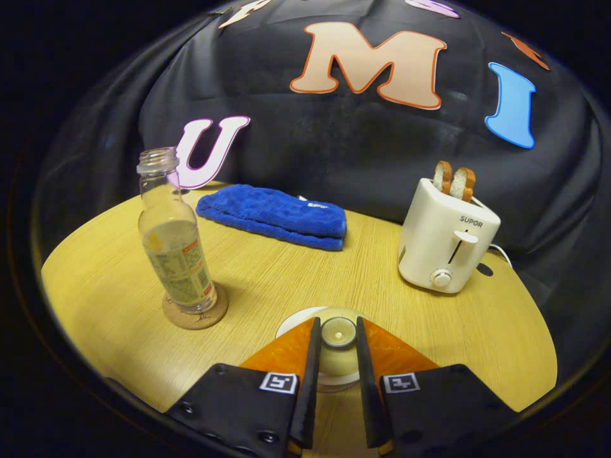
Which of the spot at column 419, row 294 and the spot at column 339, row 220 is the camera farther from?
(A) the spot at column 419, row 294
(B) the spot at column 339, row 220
B
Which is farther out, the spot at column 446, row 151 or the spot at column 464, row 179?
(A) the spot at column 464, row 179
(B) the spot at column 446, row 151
B
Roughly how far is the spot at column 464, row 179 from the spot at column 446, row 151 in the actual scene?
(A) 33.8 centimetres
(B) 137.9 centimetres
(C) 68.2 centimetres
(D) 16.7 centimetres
D
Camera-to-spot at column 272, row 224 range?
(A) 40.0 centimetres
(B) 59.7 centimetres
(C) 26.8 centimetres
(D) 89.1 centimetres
A
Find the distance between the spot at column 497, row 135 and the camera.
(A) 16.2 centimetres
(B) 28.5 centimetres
B
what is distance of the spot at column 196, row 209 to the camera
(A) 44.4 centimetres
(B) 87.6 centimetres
A
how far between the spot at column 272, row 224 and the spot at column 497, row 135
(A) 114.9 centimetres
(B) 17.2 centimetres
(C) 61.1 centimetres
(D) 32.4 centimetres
C
